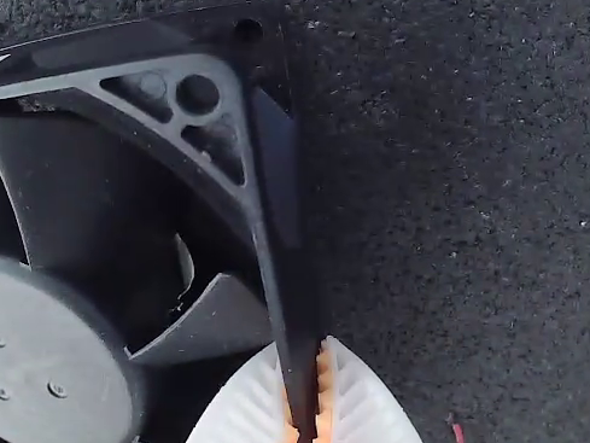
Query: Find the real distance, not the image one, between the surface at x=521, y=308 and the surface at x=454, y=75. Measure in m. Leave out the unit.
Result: 0.046
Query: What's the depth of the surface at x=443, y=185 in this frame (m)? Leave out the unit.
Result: 0.105
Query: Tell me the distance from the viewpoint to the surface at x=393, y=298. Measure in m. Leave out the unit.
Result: 0.117
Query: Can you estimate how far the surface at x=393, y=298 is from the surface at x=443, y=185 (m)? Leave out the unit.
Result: 0.024
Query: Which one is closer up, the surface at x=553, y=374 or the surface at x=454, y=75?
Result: surface at x=454, y=75
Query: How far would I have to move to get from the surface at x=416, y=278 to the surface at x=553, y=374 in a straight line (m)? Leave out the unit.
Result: 0.037
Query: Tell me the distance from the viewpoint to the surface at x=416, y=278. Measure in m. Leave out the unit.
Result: 0.114
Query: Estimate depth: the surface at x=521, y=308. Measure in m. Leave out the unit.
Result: 0.115
